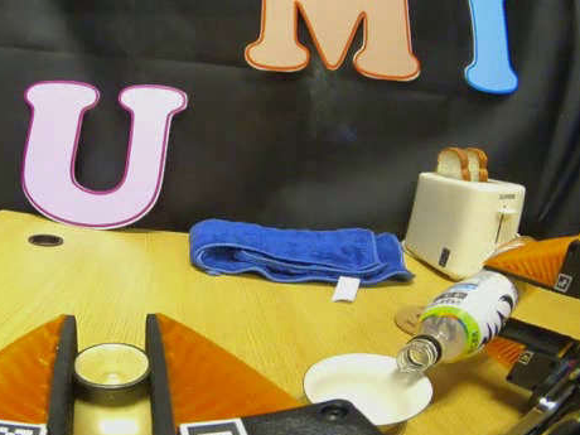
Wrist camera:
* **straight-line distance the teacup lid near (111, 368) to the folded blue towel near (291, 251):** 20.1 in.
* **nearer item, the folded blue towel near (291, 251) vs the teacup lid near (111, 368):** The teacup lid.
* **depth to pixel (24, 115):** 25.3 in.
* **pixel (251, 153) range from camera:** 30.0 in.
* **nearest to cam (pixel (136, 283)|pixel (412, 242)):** Pixel (136, 283).
